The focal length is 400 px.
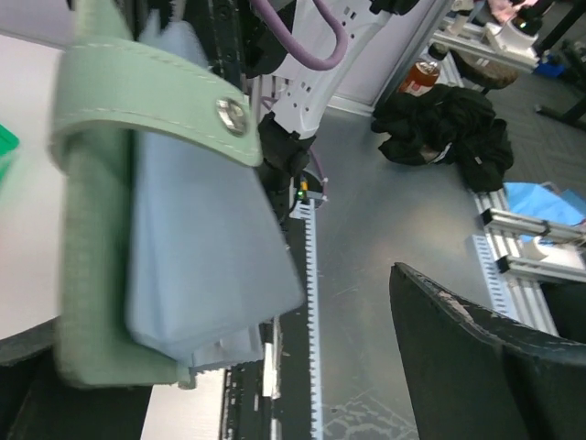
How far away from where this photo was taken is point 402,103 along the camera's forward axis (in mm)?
857

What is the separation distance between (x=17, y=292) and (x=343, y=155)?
0.598m

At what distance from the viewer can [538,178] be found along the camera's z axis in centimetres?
258.9

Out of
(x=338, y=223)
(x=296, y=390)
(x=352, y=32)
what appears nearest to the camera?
(x=352, y=32)

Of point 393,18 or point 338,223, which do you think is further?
point 393,18

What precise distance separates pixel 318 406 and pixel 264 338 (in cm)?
11.3

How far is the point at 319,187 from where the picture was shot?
0.731 m

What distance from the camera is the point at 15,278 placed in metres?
0.486

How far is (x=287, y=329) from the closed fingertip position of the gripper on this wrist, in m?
0.436

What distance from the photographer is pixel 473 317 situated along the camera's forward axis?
9.3cm

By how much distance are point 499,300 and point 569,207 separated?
162.2cm

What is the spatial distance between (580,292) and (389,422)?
50.1 cm

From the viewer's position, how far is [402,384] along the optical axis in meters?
0.573

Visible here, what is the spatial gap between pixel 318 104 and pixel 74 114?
0.496 meters

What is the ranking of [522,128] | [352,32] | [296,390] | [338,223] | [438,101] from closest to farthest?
[352,32] < [296,390] < [338,223] < [438,101] < [522,128]

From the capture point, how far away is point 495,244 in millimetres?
806

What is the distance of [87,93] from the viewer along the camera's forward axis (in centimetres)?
8.1

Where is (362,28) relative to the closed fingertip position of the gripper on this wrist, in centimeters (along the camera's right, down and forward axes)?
(8.8, -25.0, 33.0)

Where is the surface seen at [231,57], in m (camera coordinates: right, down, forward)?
(-0.030, -0.079, 0.191)

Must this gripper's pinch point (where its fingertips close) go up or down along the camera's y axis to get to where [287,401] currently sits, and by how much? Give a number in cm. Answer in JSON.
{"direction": "down", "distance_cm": 21.5}

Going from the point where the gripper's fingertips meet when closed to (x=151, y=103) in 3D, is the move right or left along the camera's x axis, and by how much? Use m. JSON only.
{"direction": "left", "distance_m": 0.026}

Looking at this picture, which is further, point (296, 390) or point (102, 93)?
point (296, 390)

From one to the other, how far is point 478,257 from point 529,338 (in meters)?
0.757

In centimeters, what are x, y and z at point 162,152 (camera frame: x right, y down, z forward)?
(-3.1, -1.6, 9.3)

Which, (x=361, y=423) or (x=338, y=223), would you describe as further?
(x=338, y=223)

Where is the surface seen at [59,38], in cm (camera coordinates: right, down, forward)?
(-48.0, -37.2, 79.5)

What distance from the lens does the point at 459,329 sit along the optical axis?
0.295 feet
